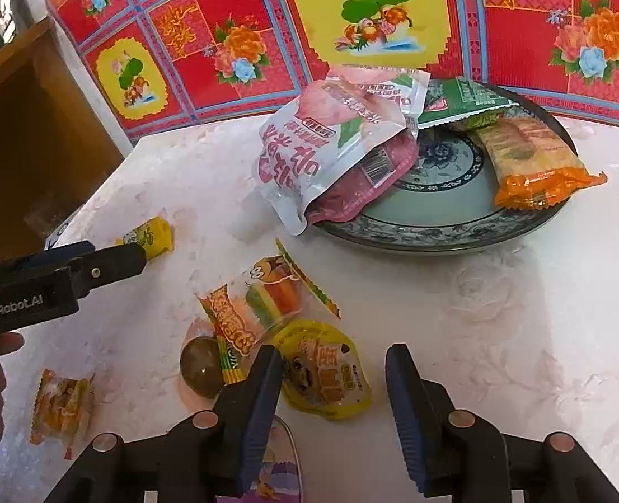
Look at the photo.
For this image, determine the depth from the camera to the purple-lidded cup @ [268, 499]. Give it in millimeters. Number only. 90
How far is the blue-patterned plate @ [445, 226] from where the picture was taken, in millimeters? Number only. 153
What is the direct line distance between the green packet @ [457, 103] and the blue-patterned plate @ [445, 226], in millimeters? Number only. 74
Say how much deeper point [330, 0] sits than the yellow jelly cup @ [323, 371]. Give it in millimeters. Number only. 98
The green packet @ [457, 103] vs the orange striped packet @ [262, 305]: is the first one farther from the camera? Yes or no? yes
